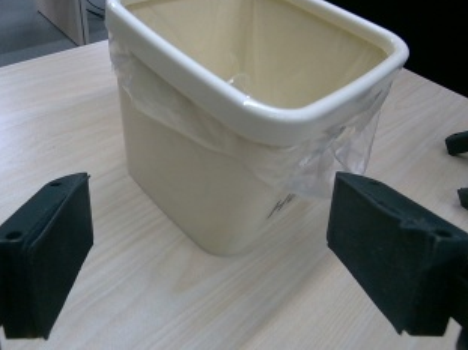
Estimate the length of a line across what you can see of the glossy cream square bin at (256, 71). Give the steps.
Physical span ~ 18.3 cm
Edges: (124, 122), (375, 122)
Apparent span = 375 - 124 = 251 px
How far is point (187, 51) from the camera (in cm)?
28.5
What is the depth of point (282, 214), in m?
0.278
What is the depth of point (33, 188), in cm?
28.6
